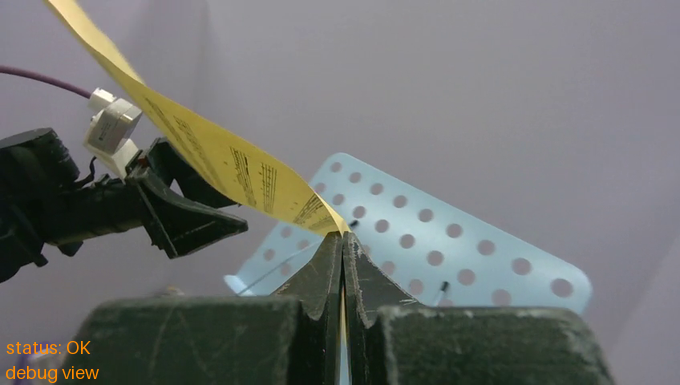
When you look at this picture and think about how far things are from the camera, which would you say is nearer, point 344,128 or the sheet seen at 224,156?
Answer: The sheet seen at 224,156
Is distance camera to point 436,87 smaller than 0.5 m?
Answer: No
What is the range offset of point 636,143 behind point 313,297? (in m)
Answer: 0.464 m
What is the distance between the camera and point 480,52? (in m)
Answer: 0.622 m
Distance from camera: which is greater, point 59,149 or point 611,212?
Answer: Point 611,212
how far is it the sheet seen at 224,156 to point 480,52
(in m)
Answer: 0.595 m
